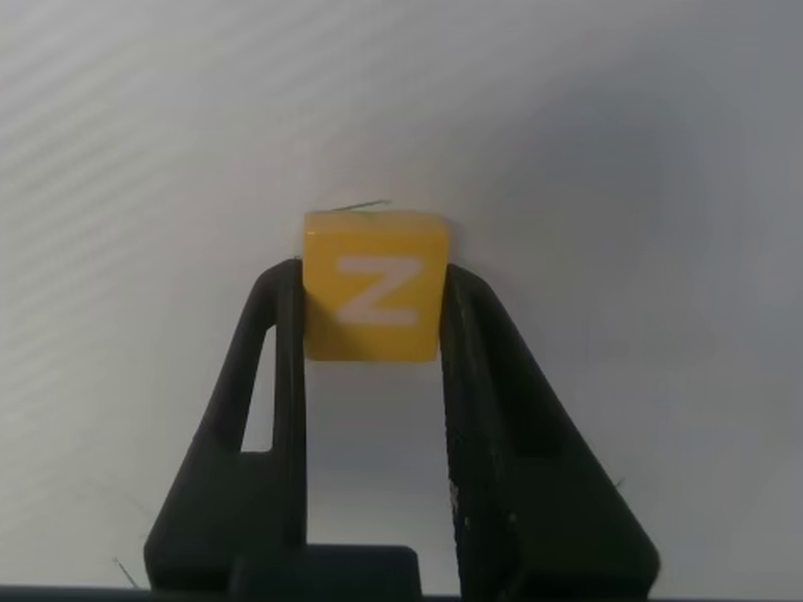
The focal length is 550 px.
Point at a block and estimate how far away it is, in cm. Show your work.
Position in the image: (377, 251)
Opposite edges: (376, 211), (376, 360)
Span in the image = 360 − 211 = 149 px
Real span ≈ 3.3 cm
Depth = focal length × real span / span in the image = 550 × 3.3 / 149 = 12.2 cm
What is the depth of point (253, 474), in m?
0.08
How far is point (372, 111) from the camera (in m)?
0.12
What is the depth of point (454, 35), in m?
0.11
